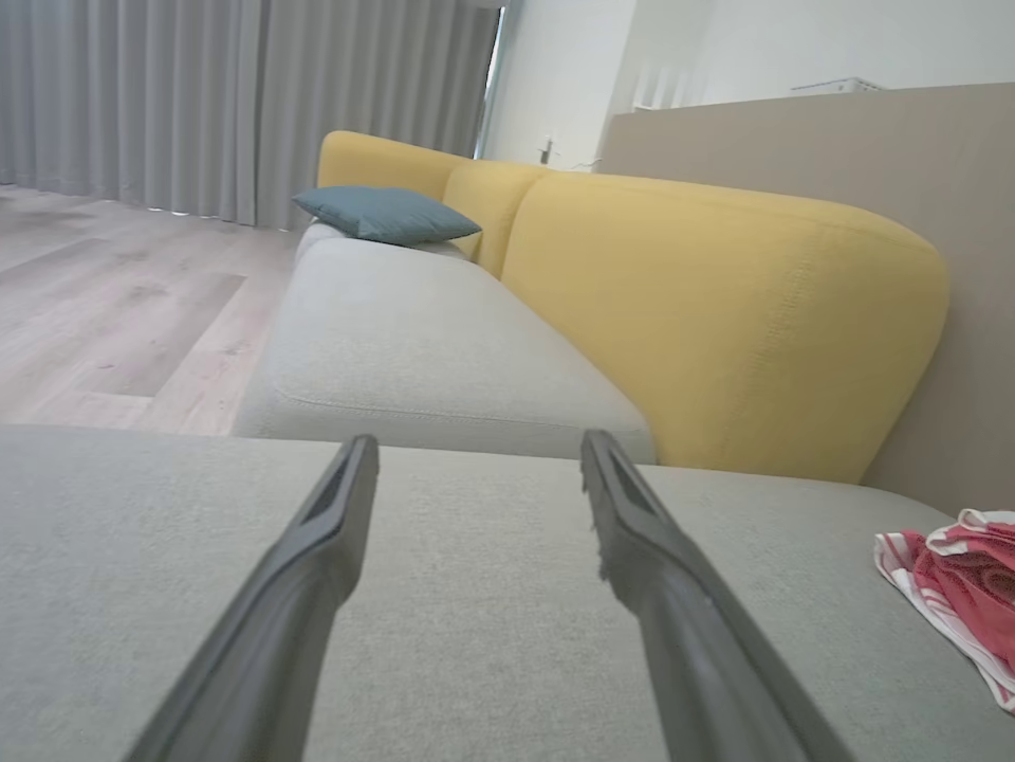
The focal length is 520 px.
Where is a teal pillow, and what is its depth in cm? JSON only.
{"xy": [389, 215], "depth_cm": 162.7}
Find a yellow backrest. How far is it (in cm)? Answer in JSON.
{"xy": [746, 303], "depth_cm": 66.2}
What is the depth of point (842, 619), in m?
0.346
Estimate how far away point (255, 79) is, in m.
3.059
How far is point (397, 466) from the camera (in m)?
0.429
